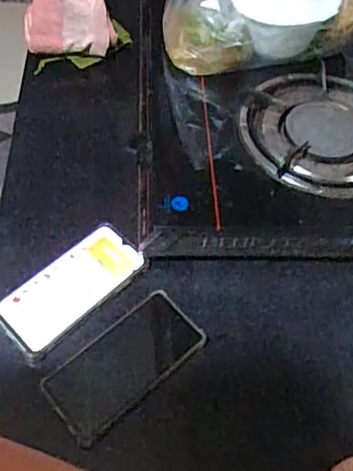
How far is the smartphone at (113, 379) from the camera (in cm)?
56.0
